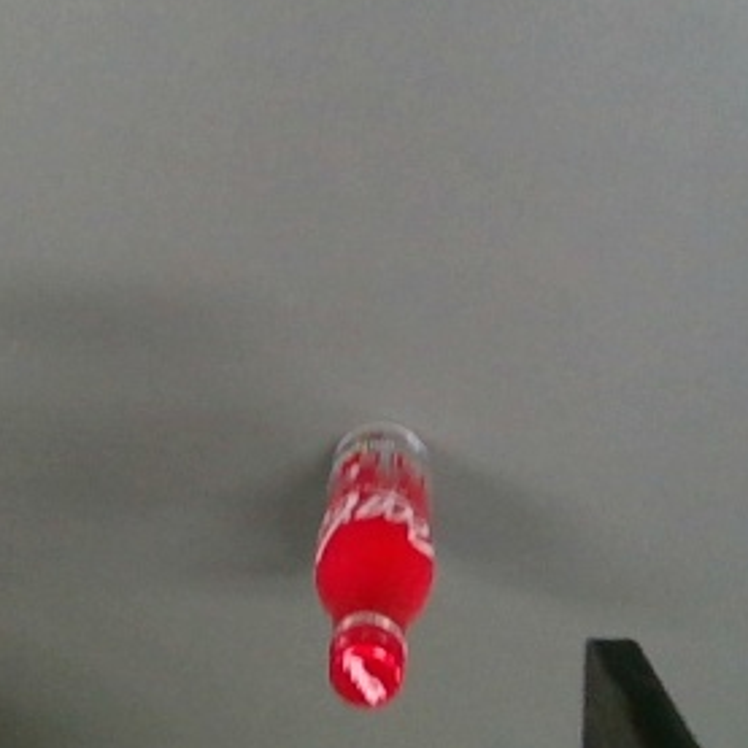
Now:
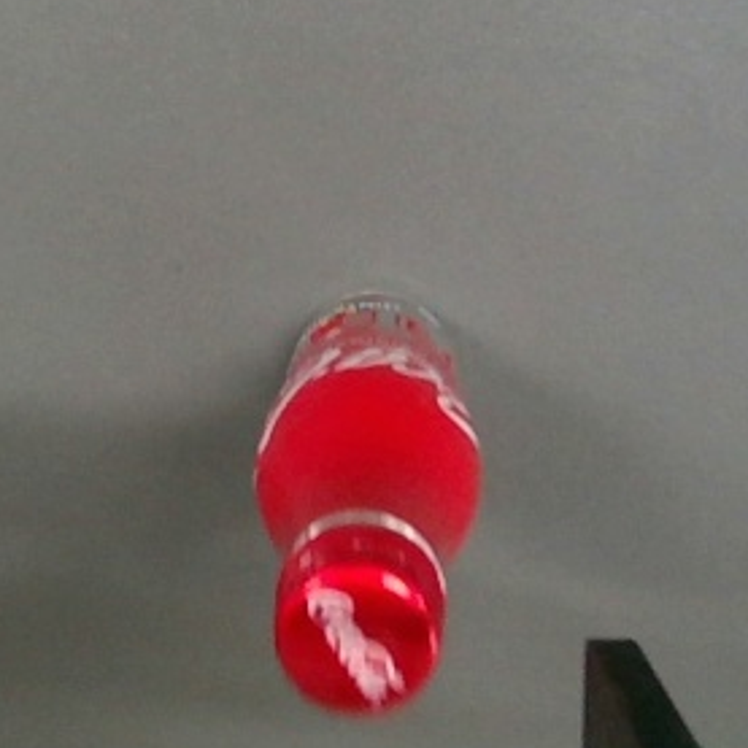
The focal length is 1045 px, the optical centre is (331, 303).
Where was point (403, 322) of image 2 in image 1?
[395, 461]
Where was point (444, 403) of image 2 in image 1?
[412, 536]
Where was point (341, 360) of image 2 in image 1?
[358, 507]
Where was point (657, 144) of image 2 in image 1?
[553, 338]
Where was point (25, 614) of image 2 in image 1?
[166, 619]
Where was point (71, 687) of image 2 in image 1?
[195, 662]
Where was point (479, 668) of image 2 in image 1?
[449, 650]
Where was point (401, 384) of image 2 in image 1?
[389, 529]
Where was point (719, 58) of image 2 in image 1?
[591, 287]
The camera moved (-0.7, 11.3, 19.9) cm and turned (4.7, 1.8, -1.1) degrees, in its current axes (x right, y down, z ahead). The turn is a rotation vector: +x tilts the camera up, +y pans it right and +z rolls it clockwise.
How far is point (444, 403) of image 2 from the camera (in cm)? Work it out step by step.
Match in image 1: (412, 536)
Lens distortion: small
Corrected for the turn = (412, 536) rotated by (-4.7, -1.8, 1.1) degrees = (375, 629)
Disparity in y = 629 - 403 = 226 px
Pixels from centre = 629 - 303 = 326 px
Depth = (focal length * move down - pixels from centre * move ahead) / disparity = (1045 * 11.3 - 326 * 19.9) / 226 = (11808.5 - 6487.4) / 226 = 5321.1 / 226 = 23.5 cm
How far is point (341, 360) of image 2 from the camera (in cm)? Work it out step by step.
Match in image 1: (358, 507)
Lens distortion: small
Corrected for the turn = (358, 507) rotated by (-4.7, -1.8, 1.1) degrees = (321, 598)
Disparity in y = 598 - 360 = 238 px
Pixels from centre = 598 - 303 = 295 px
Depth = (focal length * move down - pixels from centre * move ahead) / disparity = (1045 * 11.3 - 295 * 19.9) / 238 = (11808.5 - 5870.5) / 238 = 5938 / 238 = 24.9 cm
